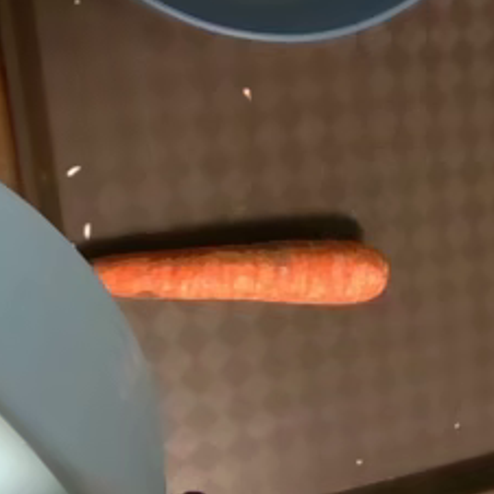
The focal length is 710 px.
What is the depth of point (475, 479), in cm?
33.9
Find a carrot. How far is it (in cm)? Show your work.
Pixel: (313, 274)
Endpoints: (241, 245), (241, 300)
Size in the image = 300 − 245 = 55 px
True size ≈ 2.2 cm
Depth = focal length × true size / size in the image = 710 × 2.2 / 55 = 28.4 cm
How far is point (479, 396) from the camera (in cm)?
33.9
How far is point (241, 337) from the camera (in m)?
0.303
